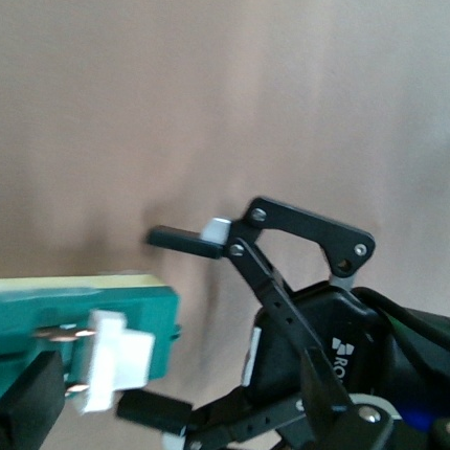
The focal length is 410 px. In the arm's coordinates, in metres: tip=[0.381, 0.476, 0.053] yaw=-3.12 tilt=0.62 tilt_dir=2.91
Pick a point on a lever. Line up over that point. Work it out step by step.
Lever: pixel (115, 362)
Where the gripper would land: (149, 324)
Gap right in the picture ~ -0.022 m
Gap up in the picture ~ -0.004 m
Picture right, in the arm's axes = (cos(yaw), sin(yaw)) = (cos(-3.12), sin(-3.12)) = (-1.000, -0.022)
Picture up, in the arm's axes = (-sin(yaw), cos(yaw)) = (0.022, -1.000)
Move = gap right * picture right + gap up * picture up = -0.022 * (-1.000, -0.022) + (-0.004) * (0.022, -1.000) = (0.022, 0.004) m
Target = tip + move = (0.381, 0.476) + (0.022, 0.004) = (0.403, 0.480) m
Length of the move = sqrt(0.022**2 + 0.004**2) = 0.022 m
Lined up already (within 0.02 m)? 0.022 >= 0.02, so no
